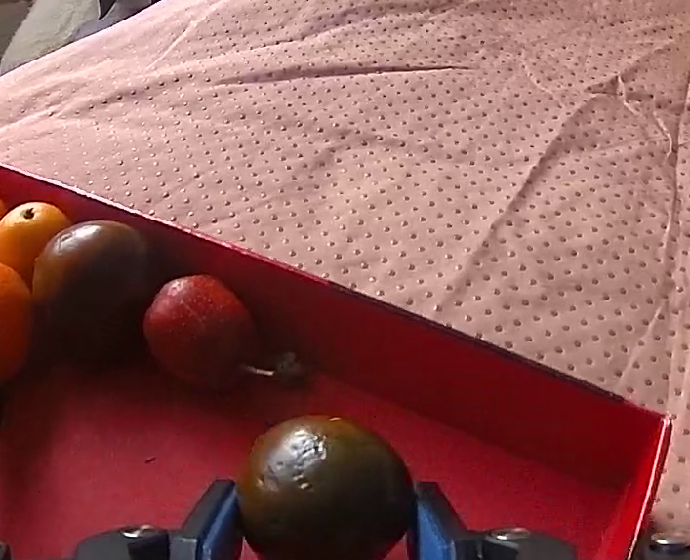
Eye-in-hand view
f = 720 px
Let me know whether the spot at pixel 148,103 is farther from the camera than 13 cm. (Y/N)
Y.
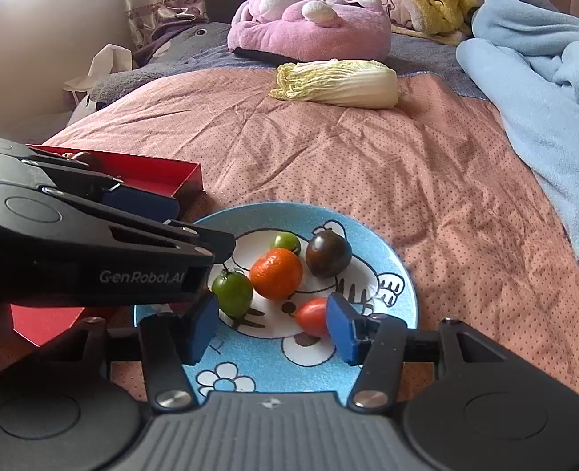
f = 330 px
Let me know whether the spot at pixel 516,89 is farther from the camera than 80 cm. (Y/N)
N.
